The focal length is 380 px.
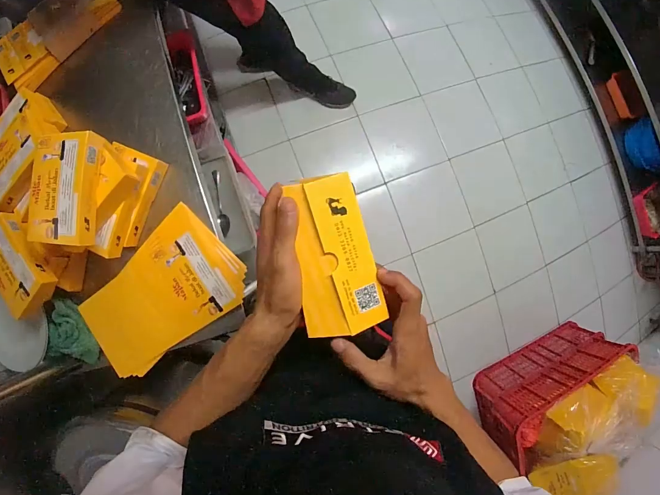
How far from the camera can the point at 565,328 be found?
146.3 cm

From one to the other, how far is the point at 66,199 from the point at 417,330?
17.97 inches

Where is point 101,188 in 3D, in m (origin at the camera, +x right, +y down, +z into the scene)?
(-0.317, -0.078, 0.447)

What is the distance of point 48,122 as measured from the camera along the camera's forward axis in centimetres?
50.4

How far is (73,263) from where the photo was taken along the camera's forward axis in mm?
548

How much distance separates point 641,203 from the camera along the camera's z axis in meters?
1.346

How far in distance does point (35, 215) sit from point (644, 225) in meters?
2.211

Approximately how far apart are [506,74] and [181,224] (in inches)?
62.97

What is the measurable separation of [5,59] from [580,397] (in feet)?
6.086

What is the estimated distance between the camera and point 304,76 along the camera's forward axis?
49.75 inches

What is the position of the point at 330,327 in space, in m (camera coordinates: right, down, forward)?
(0.001, 0.080, 0.369)

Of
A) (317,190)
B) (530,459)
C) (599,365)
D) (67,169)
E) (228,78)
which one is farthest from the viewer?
(228,78)

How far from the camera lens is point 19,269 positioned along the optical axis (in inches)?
17.39

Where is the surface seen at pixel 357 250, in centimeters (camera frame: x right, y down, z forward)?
(2.6, 0.3, 36.5)

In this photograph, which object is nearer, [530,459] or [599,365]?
[530,459]

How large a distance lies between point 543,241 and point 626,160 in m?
0.651

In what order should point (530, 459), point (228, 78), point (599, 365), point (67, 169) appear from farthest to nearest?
point (228, 78)
point (599, 365)
point (530, 459)
point (67, 169)

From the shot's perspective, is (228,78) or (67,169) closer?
(67,169)

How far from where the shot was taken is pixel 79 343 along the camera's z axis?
540 millimetres

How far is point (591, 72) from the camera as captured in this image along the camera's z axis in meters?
1.354

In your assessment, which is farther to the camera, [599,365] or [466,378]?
[466,378]

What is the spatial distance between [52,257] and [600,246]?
2139mm

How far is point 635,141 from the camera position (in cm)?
131.4
